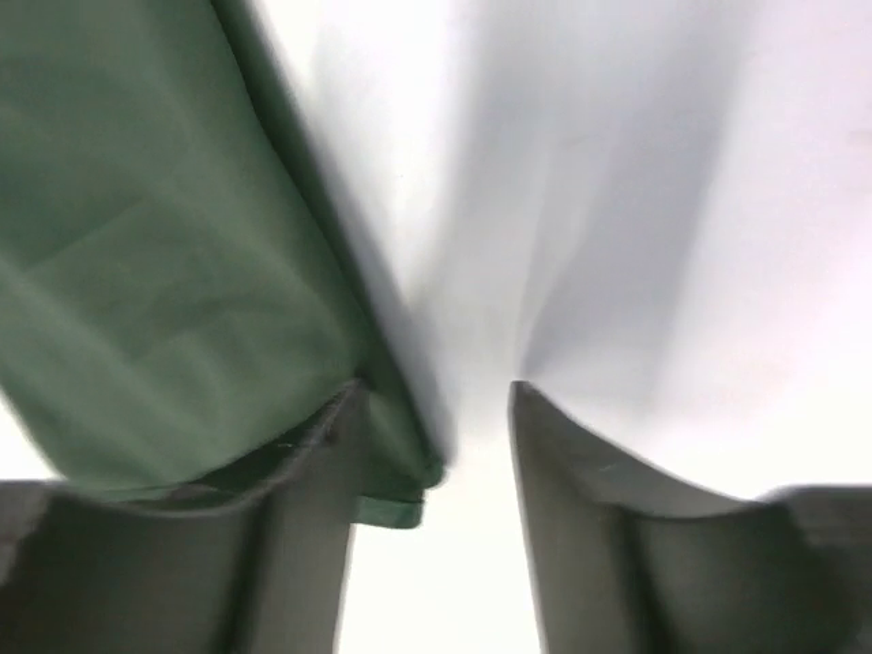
Operator: How far forward, along the gripper's axis, is the cloth @ column 150, row 247 from the tips of the jaws? Tell me briefly.
Robot: 4.9cm forward.
Operator: Gripper pointing at the cloth @ column 150, row 247 with under 4cm of offset from its axis?
Robot: No.
